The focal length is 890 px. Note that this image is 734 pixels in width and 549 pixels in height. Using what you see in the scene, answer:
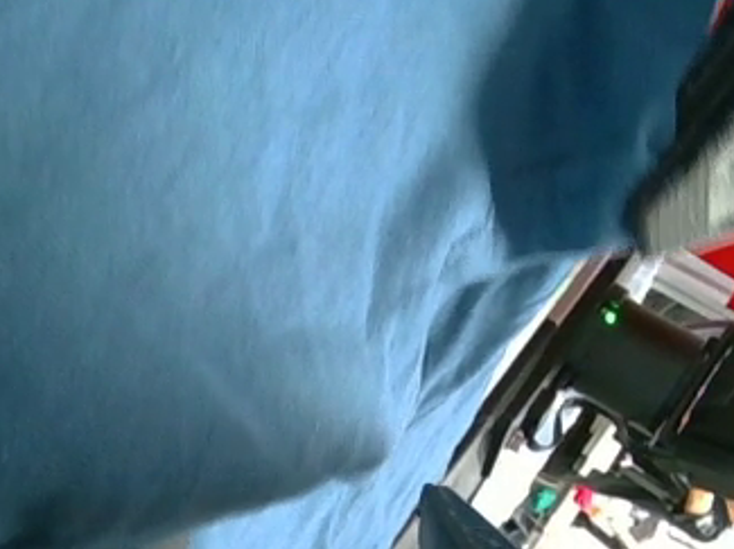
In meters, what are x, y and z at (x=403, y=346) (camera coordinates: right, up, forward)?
(0.007, -0.015, 0.184)

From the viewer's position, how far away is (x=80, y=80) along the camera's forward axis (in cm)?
7.9

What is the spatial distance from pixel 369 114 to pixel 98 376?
2.34 inches

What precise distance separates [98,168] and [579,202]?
12.1cm

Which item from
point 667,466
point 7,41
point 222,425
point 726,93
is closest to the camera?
point 7,41

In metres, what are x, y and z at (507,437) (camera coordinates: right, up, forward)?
(0.076, -0.089, 0.484)

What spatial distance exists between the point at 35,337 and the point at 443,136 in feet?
0.307

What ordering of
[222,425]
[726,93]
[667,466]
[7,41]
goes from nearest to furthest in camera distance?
[7,41], [222,425], [726,93], [667,466]

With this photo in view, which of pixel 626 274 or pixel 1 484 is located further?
pixel 626 274

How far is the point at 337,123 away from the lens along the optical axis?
12.5 cm

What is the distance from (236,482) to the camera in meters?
0.122

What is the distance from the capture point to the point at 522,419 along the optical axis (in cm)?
48.8

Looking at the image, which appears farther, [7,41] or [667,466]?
[667,466]

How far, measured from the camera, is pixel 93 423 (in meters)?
0.095

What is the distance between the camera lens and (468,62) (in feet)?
0.511

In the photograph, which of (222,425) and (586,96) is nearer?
(222,425)

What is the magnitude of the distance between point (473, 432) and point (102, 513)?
370mm

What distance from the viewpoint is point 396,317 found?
0.172 metres

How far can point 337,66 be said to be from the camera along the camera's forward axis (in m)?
0.119

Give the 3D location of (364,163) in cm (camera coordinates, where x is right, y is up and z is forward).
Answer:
(-0.1, 1.6, 13.8)

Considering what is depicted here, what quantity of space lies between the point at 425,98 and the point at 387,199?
0.056 ft

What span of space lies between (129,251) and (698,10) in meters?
0.122

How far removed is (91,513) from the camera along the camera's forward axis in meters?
0.100
